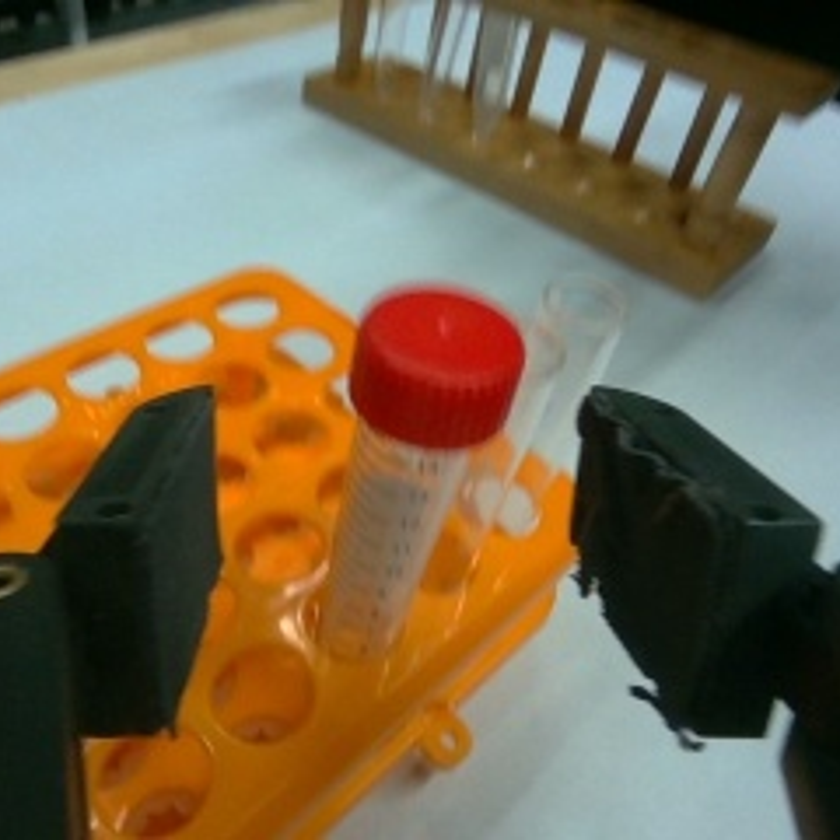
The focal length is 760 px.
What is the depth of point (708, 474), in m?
0.08
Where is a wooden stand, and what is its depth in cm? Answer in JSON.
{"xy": [670, 222], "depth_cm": 33.3}
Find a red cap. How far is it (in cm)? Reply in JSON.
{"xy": [439, 348], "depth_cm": 8.9}
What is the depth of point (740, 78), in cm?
26.8
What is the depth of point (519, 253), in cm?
33.2
